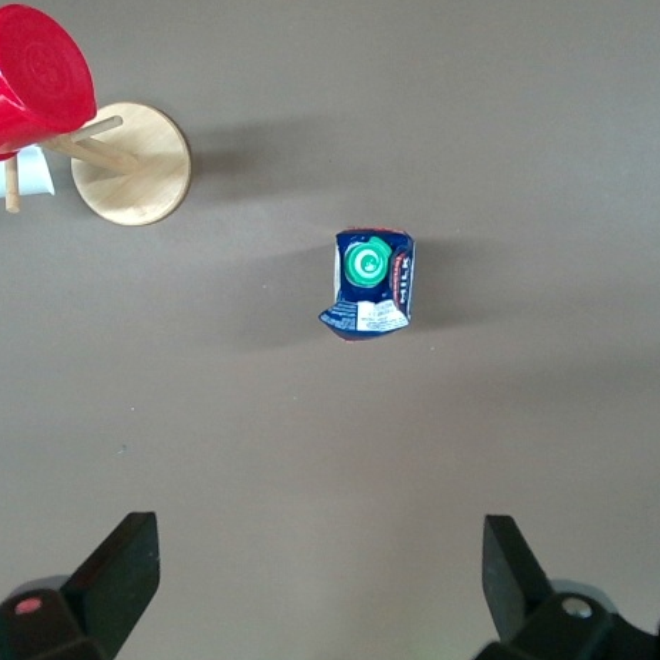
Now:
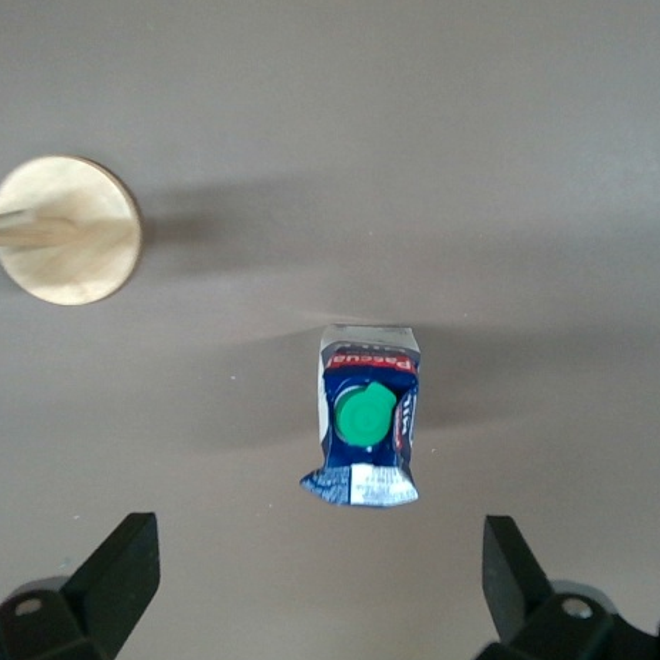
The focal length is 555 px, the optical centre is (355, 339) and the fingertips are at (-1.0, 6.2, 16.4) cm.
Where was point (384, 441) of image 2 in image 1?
[382, 283]
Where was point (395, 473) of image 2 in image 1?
[391, 305]
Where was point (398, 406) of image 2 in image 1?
[393, 257]
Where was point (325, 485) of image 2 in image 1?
[337, 316]
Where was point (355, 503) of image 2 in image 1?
[360, 331]
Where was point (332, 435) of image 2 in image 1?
[343, 279]
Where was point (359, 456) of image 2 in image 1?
[363, 296]
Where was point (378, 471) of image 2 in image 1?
[378, 307]
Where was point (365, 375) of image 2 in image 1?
[368, 235]
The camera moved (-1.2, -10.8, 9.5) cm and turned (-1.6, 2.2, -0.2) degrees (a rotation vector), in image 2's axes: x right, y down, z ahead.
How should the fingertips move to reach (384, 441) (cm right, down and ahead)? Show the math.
Match in image 1: (382, 283)
Lens distortion: small
Corrected for the turn = (382, 283) rotated by (1.6, -2.2, 0.2) degrees = (361, 267)
Shift in y = 267 - 441 = -174 px
Pixels from centre = 267 - 339 = -72 px
Depth = (focal length × move down - pixels from centre × move ahead) / shift = (555 × (-10.8) - (-72) × 9.5) / (-174) = (-5994 - (-684)) / (-174) = -5310 / (-174) = 30.5 cm
Right of the camera = (x - centre x) × depth / focal length = (384 - 355) × 30.5 / 555 = 1.6 cm
Down from the camera = (y - centre y) × depth / focal length = (441 - 339) × 30.5 / 555 = 5.6 cm
From the fingertips = (right, down, depth) - fingertips = (1.6, 5.6, 30.5) - (-1.0, 6.2, 16.4) = (2.6, -0.6, 14.1) cm
Would closing now pinch that exact spot? no
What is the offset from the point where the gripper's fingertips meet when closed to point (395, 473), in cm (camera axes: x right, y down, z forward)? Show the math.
Match in image 1: (391, 305)
Lens distortion: small
Corrected for the turn = (391, 305) rotated by (1.6, -2.2, 0.2) degrees = (370, 290)
Shift in y = 290 - 473 = -183 px
Pixels from centre = 290 - 339 = -49 px
Depth = (focal length × move down - pixels from centre × move ahead) / shift = (555 × (-10.8) - (-49) × 9.5) / (-183) = (-5994 - (-465.5)) / (-183) = -5528.5 / (-183) = 30.2 cm
Right of the camera = (x - centre x) × depth / focal length = (395 - 355) × 30.2 / 555 = 2.2 cm
Down from the camera = (y - centre y) × depth / focal length = (473 - 339) × 30.2 / 555 = 7.3 cm
From the fingertips = (right, down, depth) - fingertips = (2.2, 7.3, 30.2) - (-1.0, 6.2, 16.4) = (3.2, 1.1, 13.8) cm
Would closing now pinch that exact spot? no
